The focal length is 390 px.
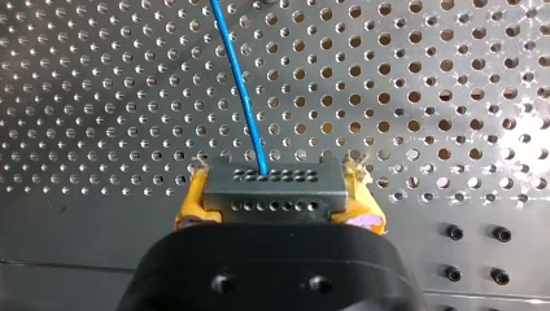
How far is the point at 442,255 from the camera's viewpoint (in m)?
0.278

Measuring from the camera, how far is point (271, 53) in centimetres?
28.9

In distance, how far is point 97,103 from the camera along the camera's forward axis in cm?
32.6

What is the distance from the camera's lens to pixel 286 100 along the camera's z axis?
29.1cm

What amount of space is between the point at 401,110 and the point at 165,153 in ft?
0.613

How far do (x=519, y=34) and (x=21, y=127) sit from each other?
0.399 metres

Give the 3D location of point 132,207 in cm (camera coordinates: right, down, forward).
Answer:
(-12.0, 4.1, 33.1)

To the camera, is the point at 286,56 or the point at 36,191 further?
the point at 36,191

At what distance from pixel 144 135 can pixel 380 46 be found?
197mm

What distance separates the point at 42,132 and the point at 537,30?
0.389 meters

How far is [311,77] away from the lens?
0.285 m

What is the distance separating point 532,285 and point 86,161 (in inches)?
14.05

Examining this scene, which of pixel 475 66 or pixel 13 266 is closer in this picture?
pixel 475 66

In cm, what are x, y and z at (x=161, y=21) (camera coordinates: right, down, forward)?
(-8.8, -10.9, 30.6)

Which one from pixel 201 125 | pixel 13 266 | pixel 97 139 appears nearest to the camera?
pixel 201 125

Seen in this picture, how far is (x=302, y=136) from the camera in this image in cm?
29.1

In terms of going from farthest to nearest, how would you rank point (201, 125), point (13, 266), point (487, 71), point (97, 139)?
point (13, 266) > point (97, 139) > point (201, 125) > point (487, 71)

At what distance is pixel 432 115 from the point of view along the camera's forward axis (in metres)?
0.270

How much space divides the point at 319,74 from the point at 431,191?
0.378 ft

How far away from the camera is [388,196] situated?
0.926 ft

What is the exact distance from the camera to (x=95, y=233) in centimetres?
34.2

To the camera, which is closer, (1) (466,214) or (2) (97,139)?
(1) (466,214)

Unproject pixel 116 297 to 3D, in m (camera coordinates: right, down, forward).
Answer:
(-0.139, 0.121, 0.345)
